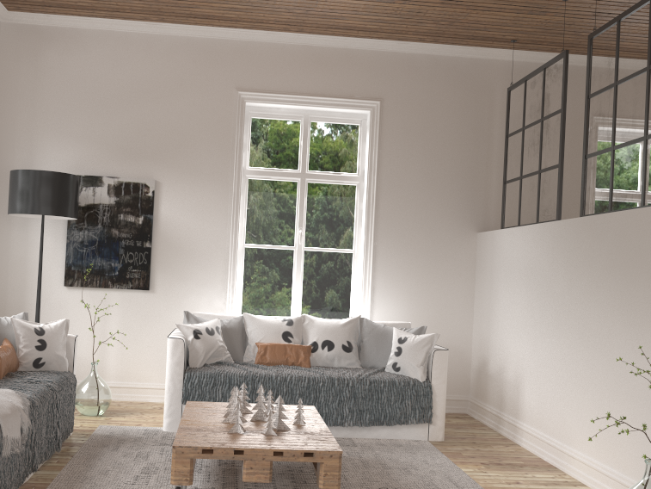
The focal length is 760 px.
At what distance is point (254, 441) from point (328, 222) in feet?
10.6

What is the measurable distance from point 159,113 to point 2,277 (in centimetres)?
185

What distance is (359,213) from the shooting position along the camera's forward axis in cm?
661

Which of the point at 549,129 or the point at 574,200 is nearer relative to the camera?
the point at 549,129

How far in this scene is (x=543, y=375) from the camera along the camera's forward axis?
5.04 m

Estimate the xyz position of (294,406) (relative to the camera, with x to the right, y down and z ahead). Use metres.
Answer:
(-0.19, 0.98, 4.59)

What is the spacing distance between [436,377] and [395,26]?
2.76m

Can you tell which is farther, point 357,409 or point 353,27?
point 353,27

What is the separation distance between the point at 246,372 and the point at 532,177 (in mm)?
2555

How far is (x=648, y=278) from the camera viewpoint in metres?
3.88

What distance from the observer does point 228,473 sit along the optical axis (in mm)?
4103

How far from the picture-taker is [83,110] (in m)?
6.18

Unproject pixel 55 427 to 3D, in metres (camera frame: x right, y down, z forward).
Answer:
(-1.48, 1.00, 4.09)

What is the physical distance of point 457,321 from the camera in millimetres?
6510

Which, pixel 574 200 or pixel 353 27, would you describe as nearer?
pixel 353 27

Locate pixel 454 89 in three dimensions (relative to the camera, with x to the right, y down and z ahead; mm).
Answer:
(1094, -1319, 6578)

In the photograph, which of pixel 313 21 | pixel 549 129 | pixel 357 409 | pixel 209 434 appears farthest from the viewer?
pixel 313 21

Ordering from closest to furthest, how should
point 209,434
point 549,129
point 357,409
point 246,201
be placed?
point 209,434 < point 357,409 < point 549,129 < point 246,201

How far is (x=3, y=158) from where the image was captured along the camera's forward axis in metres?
6.08

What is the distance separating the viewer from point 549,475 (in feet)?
14.8

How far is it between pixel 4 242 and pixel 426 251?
3.48 metres

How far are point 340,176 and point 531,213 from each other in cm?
168

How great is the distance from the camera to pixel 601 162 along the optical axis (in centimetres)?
471
